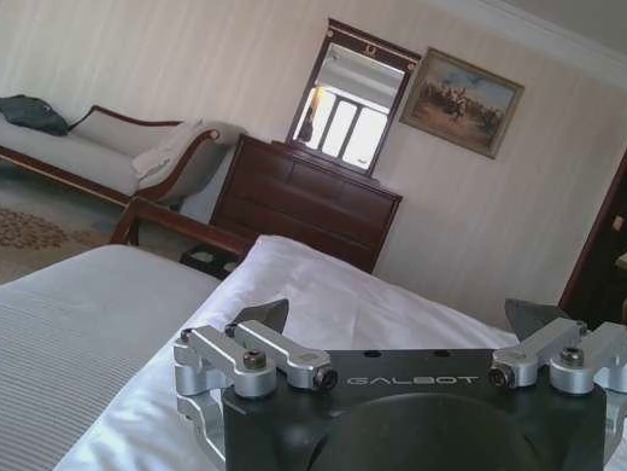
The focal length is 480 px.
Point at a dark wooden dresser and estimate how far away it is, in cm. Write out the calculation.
Location: (286, 192)
Opposite edges: (226, 177), (388, 231)
Apparent span = √((388 − 226)² + (231 − 177)²) = 171 px
Physical span ≈ 114.7 cm
Depth = focal length × physical span / apparent span = 480 × 114.7 / 171 = 322.0 cm
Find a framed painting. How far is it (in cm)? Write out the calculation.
Location: (462, 103)
Opposite edges: (413, 83), (508, 122)
Apparent span = √((508 − 413)² + (122 − 83)²) = 103 px
Physical span ≈ 79.9 cm
Depth = focal length × physical span / apparent span = 480 × 79.9 / 103 = 372.3 cm
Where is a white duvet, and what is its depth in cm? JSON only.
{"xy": [341, 307], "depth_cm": 127.0}
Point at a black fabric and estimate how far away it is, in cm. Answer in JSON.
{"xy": [25, 111], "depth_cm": 304.7}
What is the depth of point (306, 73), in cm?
359.9
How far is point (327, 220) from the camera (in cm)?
324.7
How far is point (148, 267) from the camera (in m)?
1.51
